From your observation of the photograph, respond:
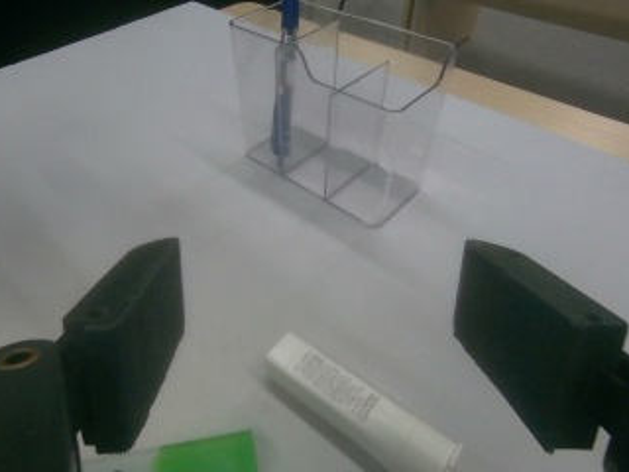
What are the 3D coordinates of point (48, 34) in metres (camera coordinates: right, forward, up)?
(-0.489, 0.743, 0.371)

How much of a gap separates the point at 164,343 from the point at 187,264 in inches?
7.17

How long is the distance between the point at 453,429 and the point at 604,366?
5.73 inches

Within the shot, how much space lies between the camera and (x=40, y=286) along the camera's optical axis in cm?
24.3

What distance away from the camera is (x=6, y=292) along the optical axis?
24.0 centimetres

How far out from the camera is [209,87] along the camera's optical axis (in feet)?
1.348

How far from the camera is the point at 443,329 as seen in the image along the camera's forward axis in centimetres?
23.5

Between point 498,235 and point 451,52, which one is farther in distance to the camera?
point 498,235

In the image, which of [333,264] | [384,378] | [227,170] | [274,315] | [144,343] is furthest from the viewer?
[227,170]

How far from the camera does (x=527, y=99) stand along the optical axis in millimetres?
449

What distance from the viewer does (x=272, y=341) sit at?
22.5 centimetres

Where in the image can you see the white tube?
(362, 404)

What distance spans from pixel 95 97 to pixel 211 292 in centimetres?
26.9

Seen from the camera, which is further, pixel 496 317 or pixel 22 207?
pixel 22 207

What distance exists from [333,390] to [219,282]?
0.327ft

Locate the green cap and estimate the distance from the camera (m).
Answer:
(203, 453), 0.173 m

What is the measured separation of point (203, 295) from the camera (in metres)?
0.244

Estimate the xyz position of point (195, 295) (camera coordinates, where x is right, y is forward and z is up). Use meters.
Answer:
(-0.069, 0.244, -0.035)

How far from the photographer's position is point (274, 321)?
0.234 m
